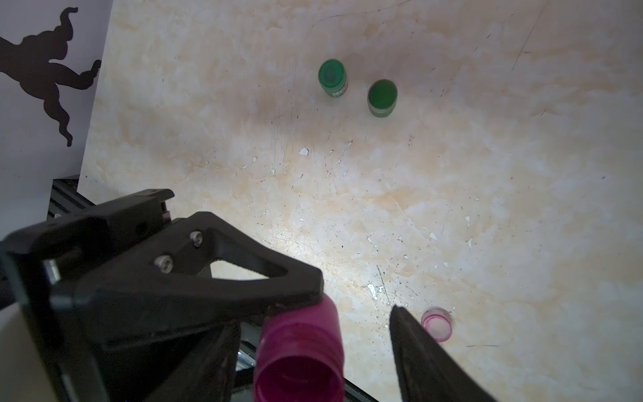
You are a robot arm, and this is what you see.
I wonder if the surface at 203,67 is further away from the camera than the surface at 97,214. -> Yes
I wonder if the surface at 214,140 is further away from the camera than the surface at 547,182. -> Yes
I wonder if the surface at 308,130 is further away from the camera than the surface at 128,81. -> No
From the camera, how far is the surface at 365,250? -> 30.9 cm
Please determine how far apart the surface at 308,130 and the surface at 128,81 are. -> 35.9 cm
Say how far the surface at 214,140 is from the surface at 547,182. -> 44.0 cm
